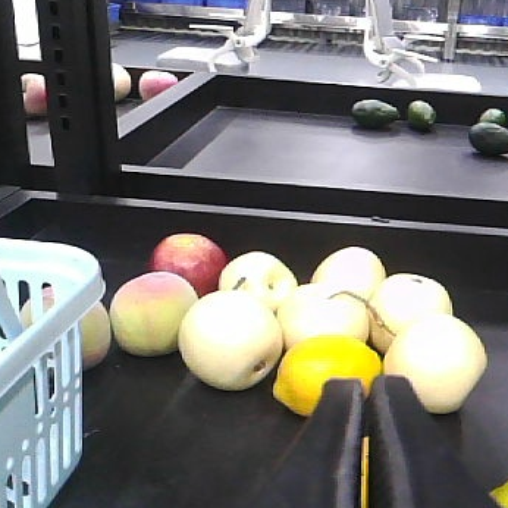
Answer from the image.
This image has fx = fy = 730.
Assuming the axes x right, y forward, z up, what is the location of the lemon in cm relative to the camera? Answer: (-2.9, 57.5, -8.5)
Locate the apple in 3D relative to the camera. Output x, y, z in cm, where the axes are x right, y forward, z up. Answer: (-10.8, 59.1, -6.7)
